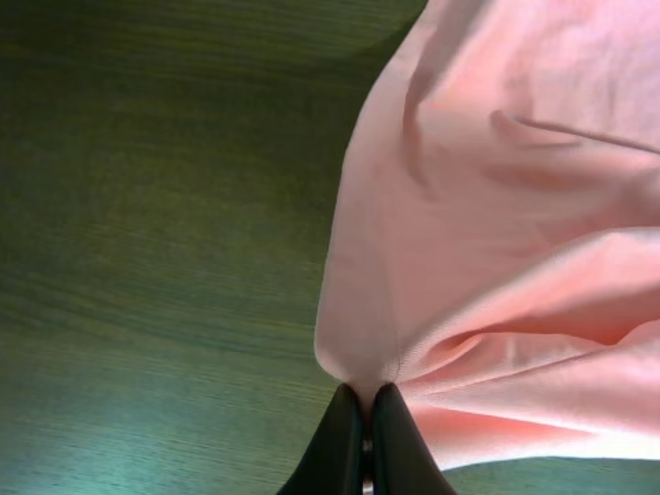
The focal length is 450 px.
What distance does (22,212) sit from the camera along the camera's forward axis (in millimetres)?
300

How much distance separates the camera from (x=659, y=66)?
0.808ft

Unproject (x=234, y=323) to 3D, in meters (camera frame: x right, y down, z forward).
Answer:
(-0.058, 0.047, 0.281)

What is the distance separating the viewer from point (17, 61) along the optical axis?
0.303 meters

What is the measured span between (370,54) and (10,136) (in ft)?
0.770

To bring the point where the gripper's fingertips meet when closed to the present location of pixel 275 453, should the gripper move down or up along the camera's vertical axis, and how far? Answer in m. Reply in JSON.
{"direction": "down", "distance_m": 0.092}

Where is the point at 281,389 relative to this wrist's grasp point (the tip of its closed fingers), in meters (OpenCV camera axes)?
(-0.038, 0.053, 0.182)

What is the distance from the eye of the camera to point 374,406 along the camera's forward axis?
82 millimetres

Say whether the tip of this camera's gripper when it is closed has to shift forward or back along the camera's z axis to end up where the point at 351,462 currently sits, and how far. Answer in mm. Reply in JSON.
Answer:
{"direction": "back", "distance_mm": 31}

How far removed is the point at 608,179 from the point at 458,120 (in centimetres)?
9.5

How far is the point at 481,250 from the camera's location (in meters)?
0.252

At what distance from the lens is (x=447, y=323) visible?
0.805 feet

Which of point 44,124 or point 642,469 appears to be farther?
point 44,124

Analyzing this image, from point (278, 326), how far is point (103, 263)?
117mm

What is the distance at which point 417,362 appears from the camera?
0.246m

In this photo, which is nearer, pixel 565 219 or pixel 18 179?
pixel 565 219

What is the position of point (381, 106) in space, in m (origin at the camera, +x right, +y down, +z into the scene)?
(0.031, -0.085, 0.266)

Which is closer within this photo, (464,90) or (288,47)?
(464,90)

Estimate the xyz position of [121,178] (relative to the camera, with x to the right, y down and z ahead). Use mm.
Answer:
(-129, -44, 293)

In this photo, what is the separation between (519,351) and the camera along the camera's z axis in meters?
0.243

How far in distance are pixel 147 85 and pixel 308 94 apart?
0.336 ft

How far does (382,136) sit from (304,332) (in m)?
0.127

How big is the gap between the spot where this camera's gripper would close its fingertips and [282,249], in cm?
19.0

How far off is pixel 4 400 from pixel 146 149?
182 millimetres

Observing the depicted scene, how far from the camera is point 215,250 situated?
0.284m
